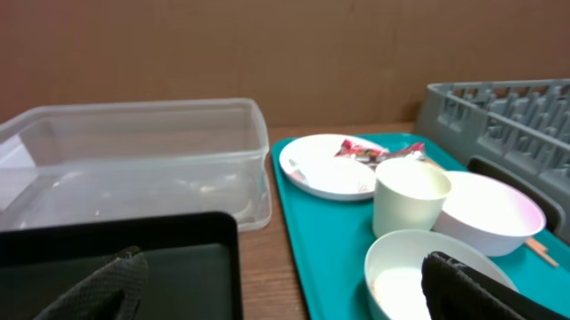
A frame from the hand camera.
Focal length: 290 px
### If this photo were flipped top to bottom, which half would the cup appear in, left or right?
right

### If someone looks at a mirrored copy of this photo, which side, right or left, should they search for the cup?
left

